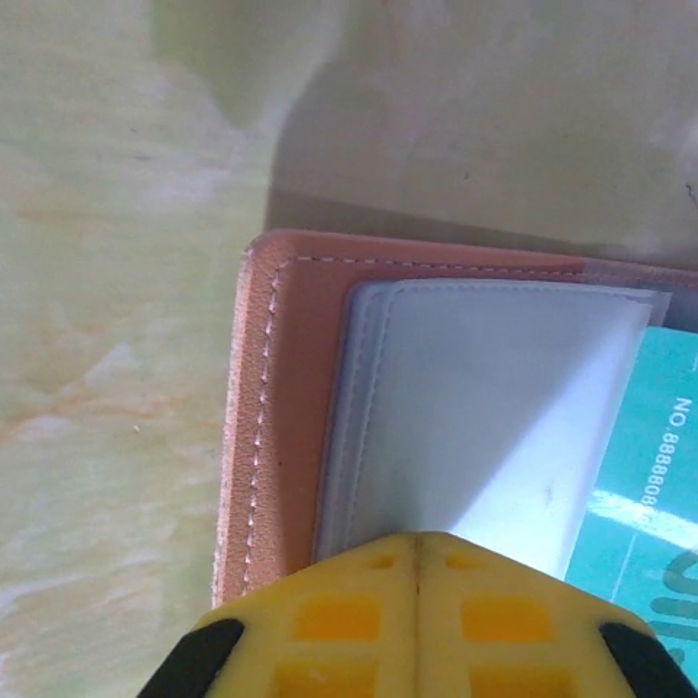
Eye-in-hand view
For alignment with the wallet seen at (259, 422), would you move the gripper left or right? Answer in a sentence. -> With respect to the fingers, the wallet seen at (259, 422) is located on the left.
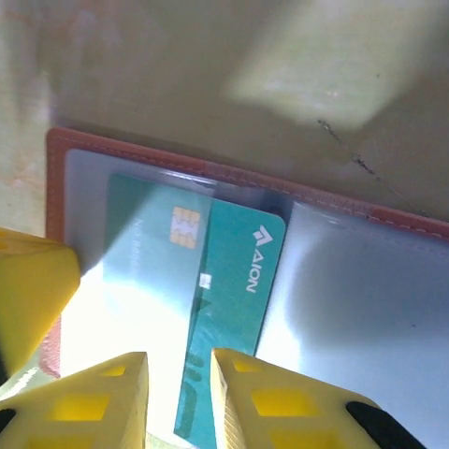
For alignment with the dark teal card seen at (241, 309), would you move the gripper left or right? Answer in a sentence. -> With respect to the fingers, the dark teal card seen at (241, 309) is located on the right.
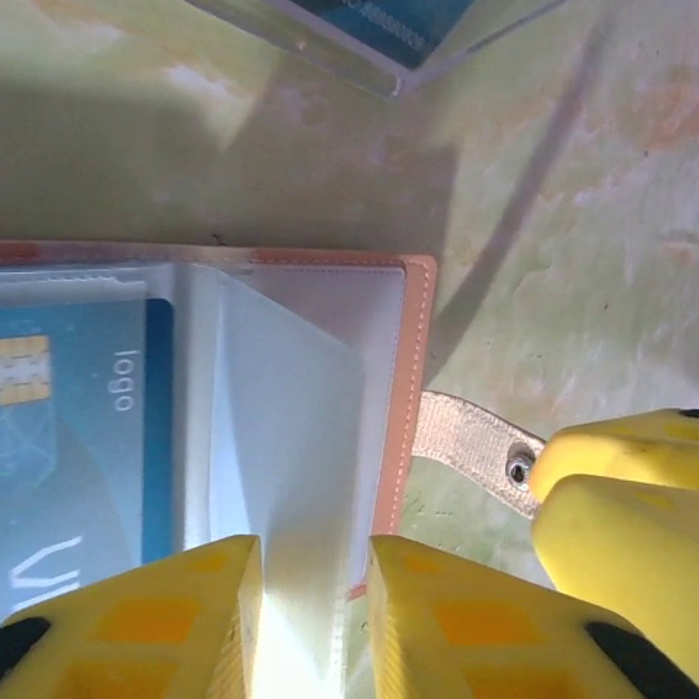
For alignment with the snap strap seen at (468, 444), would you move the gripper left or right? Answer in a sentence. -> With respect to the fingers, the snap strap seen at (468, 444) is located on the right.
